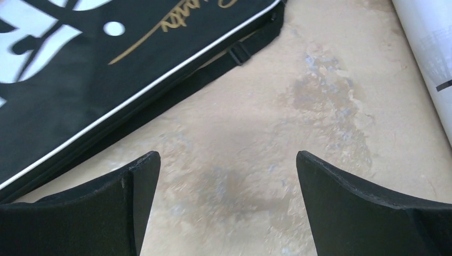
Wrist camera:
How far to go forward till I'm level with the long white tube at <432, 48>? Measure in mm. A rough figure will do. Format: JSON -> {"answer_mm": 157}
How far do the fingertips need to slide left or right to match up with the long white tube at <432, 48>? Measure in mm. A rough figure will do. Format: JSON Use signs: + is right. -> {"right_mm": 233}
